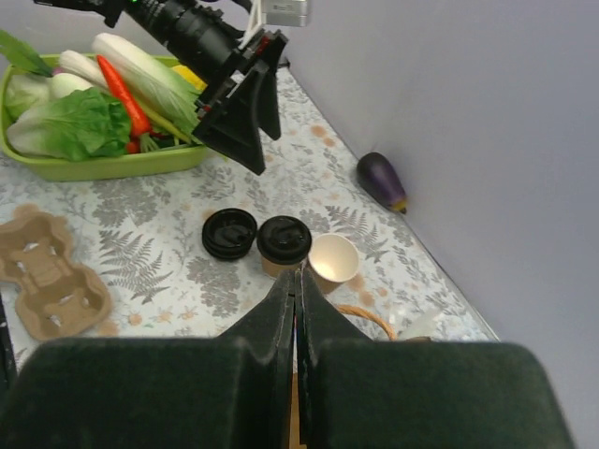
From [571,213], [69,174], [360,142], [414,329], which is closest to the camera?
[414,329]

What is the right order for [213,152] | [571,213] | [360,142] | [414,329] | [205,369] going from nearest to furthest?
1. [205,369]
2. [414,329]
3. [571,213]
4. [213,152]
5. [360,142]

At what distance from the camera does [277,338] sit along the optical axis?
79 millimetres

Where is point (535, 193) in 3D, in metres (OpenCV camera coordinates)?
(0.364, -0.055, 0.561)

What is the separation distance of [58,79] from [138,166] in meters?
0.18

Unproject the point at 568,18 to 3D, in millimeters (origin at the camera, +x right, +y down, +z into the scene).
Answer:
(343, -268, 465)

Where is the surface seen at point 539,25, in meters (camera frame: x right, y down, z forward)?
(0.324, -0.274, 0.491)

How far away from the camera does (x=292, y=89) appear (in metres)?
0.95

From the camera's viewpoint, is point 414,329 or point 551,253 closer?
point 414,329

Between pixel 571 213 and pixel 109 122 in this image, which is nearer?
pixel 571 213

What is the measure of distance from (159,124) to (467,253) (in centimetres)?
62.8

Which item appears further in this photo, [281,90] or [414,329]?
[281,90]

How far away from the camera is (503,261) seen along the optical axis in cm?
64.3

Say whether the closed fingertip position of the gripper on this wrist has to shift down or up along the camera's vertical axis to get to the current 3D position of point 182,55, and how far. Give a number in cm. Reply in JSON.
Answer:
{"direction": "up", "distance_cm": 19.1}

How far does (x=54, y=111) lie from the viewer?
0.55 metres

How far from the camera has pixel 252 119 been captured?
0.36 m

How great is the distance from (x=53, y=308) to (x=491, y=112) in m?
0.74

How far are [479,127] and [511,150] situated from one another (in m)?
0.07

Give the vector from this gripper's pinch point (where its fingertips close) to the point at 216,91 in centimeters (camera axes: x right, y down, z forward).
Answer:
(-8.1, -15.5, 21.4)

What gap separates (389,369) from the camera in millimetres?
32

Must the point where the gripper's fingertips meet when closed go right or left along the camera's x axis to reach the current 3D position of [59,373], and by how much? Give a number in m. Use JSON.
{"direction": "left", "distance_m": 0.020}

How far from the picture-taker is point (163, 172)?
71.0cm

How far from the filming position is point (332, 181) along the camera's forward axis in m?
0.81

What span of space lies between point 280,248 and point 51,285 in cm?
33.3

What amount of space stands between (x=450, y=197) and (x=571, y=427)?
1.465ft

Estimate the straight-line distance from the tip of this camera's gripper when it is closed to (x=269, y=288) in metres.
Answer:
0.50

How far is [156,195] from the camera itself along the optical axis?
68.4 centimetres
